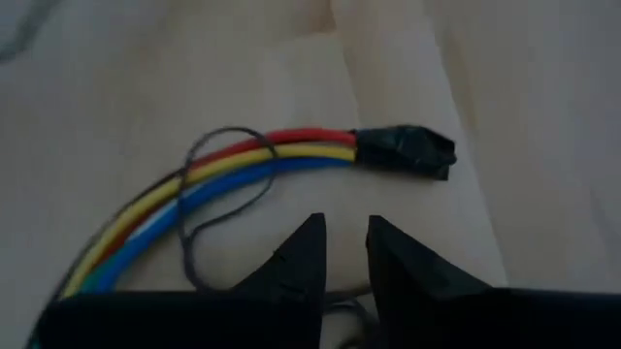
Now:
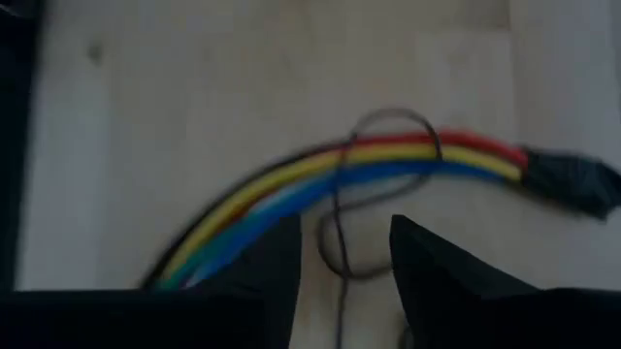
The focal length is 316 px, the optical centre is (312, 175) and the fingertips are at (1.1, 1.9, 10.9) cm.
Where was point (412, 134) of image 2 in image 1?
[247, 142]
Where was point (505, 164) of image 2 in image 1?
[337, 148]
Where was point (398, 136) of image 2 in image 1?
[234, 147]
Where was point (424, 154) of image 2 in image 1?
[262, 157]
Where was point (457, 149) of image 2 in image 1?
[293, 145]
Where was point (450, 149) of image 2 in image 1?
[286, 147]
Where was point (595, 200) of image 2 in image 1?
[424, 163]
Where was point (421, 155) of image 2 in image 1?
[259, 158]
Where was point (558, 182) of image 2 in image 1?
[387, 153]
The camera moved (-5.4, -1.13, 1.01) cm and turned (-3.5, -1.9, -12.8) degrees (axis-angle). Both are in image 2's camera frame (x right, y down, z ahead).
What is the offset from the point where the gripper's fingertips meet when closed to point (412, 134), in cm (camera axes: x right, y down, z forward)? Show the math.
Same point in image 1: (247, 142)
Lens distortion: small
Without the rotation = (247, 142) rotated by (3.5, 1.9, 12.8) degrees = (268, 110)
Disparity in x = 268 - 412 = -144 px
Pixels from centre = 268 - 312 = -44 px
Depth = (focal length · move right - pixels from centre · move ahead) / disparity = (316 · (-5.4) - (-44) · 1.01) / (-144) = (-1706.4 - (-44.44)) / (-144) = -1661.96 / (-144) = 11.5 cm
Right of the camera = (x - centre x) · depth / focal length = (412 - 312) · 11.5 / 316 = 3.6 cm
Down from the camera = (y - centre y) · depth / focal length = (134 - 175) · 11.5 / 316 = -1.5 cm
From the fingertips = (right, down, depth) - fingertips = (3.6, -1.5, 11.5) - (1.1, 1.9, 10.9) = (2.5, -3.4, 0.6) cm
Is that point where the fingertips would close? no
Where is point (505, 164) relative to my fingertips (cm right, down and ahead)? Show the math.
Same point in image 1: (337, 148)
Lens distortion: small
Without the rotation = (337, 148) rotated by (3.5, 1.9, 12.8) degrees = (355, 136)
Disparity in x = 355 - 505 = -150 px
Pixels from centre = 355 - 312 = 43 px
Depth = (focal length · move right - pixels from centre · move ahead) / disparity = (316 · (-5.4) - 43 · 1.01) / (-150) = (-1706.4 - 43.43) / (-150) = -1749.83 / (-150) = 11.7 cm
Right of the camera = (x - centre x) · depth / focal length = (505 - 312) · 11.7 / 316 = 7.1 cm
Down from the camera = (y - centre y) · depth / focal length = (164 - 175) · 11.7 / 316 = -0.4 cm
From the fingertips = (right, down, depth) - fingertips = (7.1, -0.4, 11.7) - (1.1, 1.9, 10.9) = (6.0, -2.3, 0.8) cm
Is that point where the fingertips would close? no
